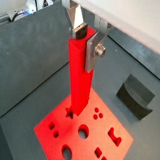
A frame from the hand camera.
Estimate depth: the board located at (x=84, y=131). Answer: The camera's distance to the board located at (x=84, y=131) comes out to 34.5 cm.
Please compute the straight-line distance between the point at (x=93, y=132) and the board located at (x=84, y=131). Answer: From the point at (x=93, y=132) to the board located at (x=84, y=131) it is 4.2 cm.
What distance is the point at (x=93, y=132) from the camera at? Answer: By my estimate, the point at (x=93, y=132) is 31.4 cm from the camera.
Where along the depth axis is the point at (x=44, y=73), counting from the camera? Answer: The distance between the lens and the point at (x=44, y=73) is 42.3 cm.
How far back from the lens is the point at (x=19, y=64)? Answer: The camera's distance to the point at (x=19, y=64) comes out to 38.3 cm.
Determine whether the point at (x=80, y=124) is positioned farther from the camera than the point at (x=132, y=100). Answer: no
